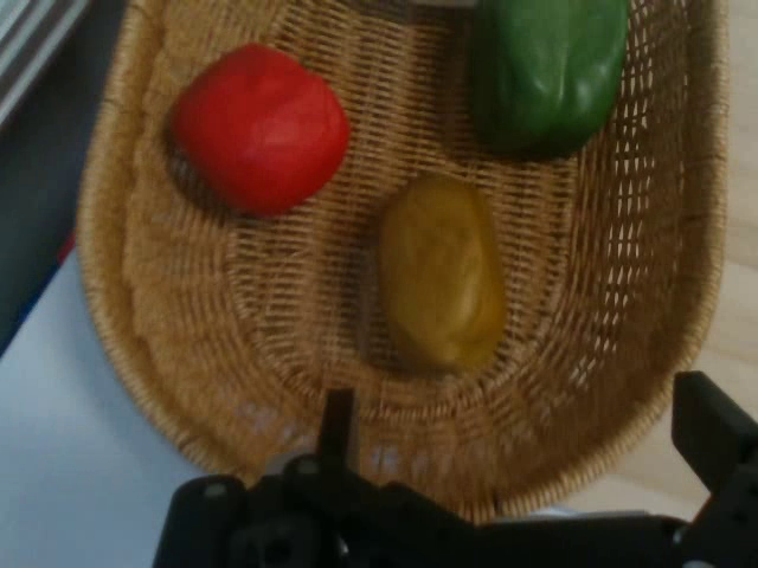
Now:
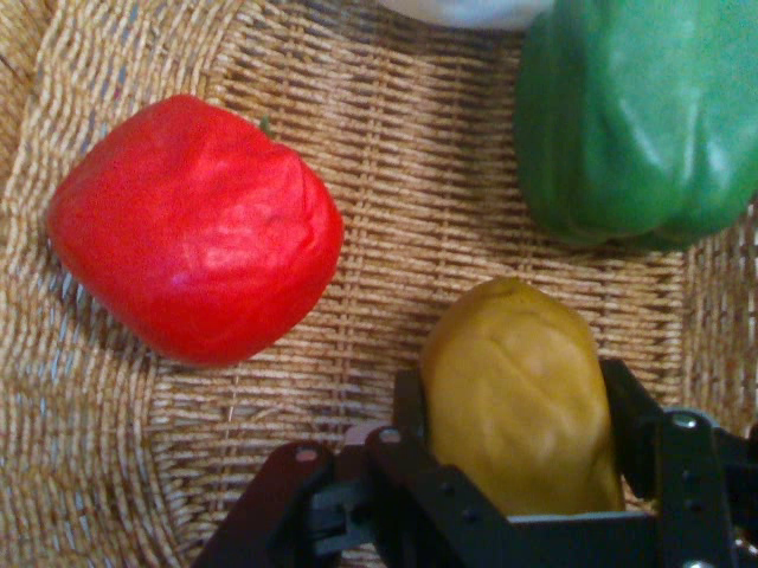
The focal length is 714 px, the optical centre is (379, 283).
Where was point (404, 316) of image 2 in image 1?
[389, 196]
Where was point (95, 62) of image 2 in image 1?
[195, 25]
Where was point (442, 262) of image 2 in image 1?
[416, 161]
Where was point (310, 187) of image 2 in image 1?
[329, 101]
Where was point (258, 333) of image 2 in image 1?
[293, 191]
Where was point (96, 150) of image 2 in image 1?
[198, 77]
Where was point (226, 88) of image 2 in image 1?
[276, 45]
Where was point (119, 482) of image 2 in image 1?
[204, 290]
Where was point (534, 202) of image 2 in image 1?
[476, 121]
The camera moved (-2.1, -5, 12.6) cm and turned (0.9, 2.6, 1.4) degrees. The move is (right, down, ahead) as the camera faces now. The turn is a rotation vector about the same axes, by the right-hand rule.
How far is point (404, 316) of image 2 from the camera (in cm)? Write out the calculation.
Match in image 1: (389, 196)
Lens distortion: small
Corrected for the turn = (389, 196) rotated by (-0.9, -2.6, -1.4) degrees = (355, 208)
Disparity in y = 208 - 316 = -108 px
Pixels from centre = 208 - 283 = -75 px
Depth = (focal length × move down - pixels from centre × move ahead) / disparity = (714 × (-5) - (-75) × 12.6) / (-108) = (-3570 - (-945)) / (-108) = -2625 / (-108) = 24.3 cm
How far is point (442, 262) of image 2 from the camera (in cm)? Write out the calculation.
Match in image 1: (416, 161)
Lens distortion: small
Corrected for the turn = (416, 161) rotated by (-0.9, -2.6, -1.4) degrees = (381, 172)
Disparity in y = 172 - 262 = -90 px
Pixels from centre = 172 - 283 = -111 px
Depth = (focal length × move down - pixels from centre × move ahead) / disparity = (714 × (-5) - (-111) × 12.6) / (-90) = (-3570 - (-1398.6)) / (-90) = -2171.4 / (-90) = 24.1 cm
